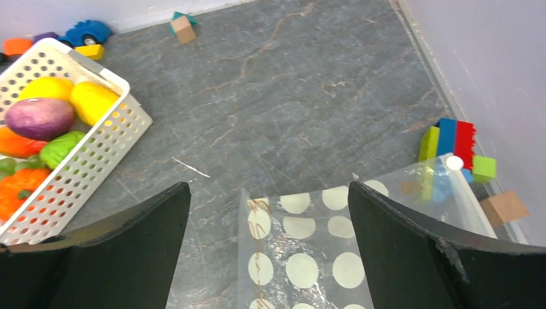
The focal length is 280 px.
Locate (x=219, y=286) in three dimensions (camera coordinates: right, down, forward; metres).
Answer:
(-0.063, 0.159, 0.336)

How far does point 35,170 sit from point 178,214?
365 millimetres

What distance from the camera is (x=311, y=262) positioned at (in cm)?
24.4

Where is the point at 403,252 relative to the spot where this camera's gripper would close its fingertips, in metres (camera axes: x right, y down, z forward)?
(0.043, 0.014, -0.062)

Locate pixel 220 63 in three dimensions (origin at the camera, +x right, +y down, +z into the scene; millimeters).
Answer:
(-87, -156, 472)

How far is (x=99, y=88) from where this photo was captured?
0.417 meters

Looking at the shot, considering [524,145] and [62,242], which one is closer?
[62,242]

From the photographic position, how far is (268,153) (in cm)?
39.5

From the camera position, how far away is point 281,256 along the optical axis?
10.01 inches

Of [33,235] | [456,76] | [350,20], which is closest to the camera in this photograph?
[33,235]

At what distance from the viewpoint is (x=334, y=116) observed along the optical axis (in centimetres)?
40.5

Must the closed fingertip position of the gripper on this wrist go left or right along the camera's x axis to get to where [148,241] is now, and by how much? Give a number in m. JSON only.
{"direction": "left", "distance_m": 0.042}

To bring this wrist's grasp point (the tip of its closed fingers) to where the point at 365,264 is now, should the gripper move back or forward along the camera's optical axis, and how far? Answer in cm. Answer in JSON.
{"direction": "back", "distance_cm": 2.6}

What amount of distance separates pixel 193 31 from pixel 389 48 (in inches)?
13.54

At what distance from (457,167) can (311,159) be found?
0.552 feet

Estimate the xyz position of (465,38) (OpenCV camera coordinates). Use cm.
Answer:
(26.3, -15.9, 37.4)

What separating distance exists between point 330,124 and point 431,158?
0.135 m

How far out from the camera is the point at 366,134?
38.7 cm

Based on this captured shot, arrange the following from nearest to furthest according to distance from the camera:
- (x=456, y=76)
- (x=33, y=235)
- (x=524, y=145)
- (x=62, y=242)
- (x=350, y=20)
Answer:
(x=62, y=242), (x=524, y=145), (x=33, y=235), (x=456, y=76), (x=350, y=20)

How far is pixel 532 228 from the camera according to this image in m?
0.316

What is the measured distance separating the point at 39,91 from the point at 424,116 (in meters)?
0.567

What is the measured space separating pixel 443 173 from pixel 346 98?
0.167m

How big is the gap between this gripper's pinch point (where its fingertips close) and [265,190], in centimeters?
22.8

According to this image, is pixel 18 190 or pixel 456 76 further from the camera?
pixel 456 76

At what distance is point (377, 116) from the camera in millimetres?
396

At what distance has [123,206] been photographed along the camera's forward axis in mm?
394

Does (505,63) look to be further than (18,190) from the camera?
No
